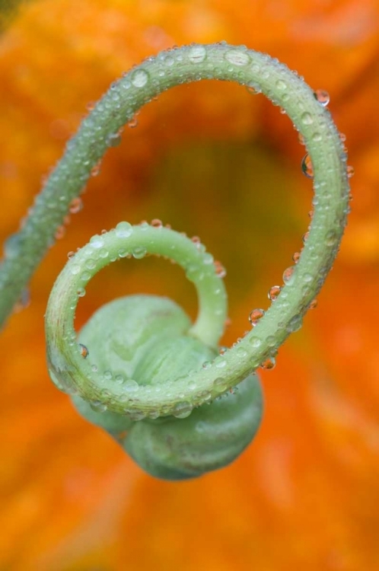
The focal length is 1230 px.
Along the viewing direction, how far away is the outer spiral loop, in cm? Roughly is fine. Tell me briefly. Roughly 8 centimeters.
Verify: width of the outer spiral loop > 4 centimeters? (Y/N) N
